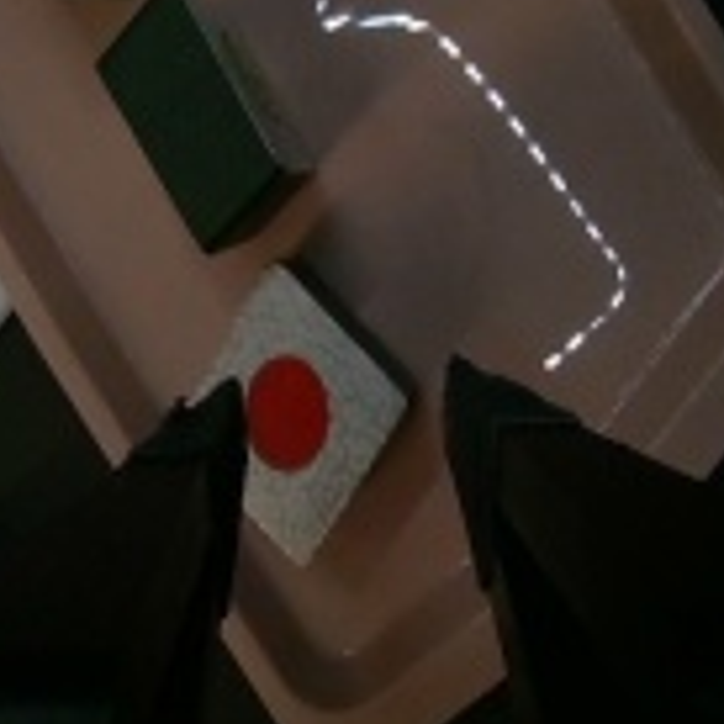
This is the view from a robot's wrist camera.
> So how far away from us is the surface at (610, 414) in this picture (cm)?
19.0
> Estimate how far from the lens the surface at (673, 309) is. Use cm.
18.8
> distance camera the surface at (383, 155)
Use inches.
7.4
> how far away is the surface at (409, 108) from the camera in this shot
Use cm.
18.7
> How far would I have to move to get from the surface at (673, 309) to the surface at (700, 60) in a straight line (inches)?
1.6
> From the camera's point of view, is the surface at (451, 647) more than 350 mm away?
no
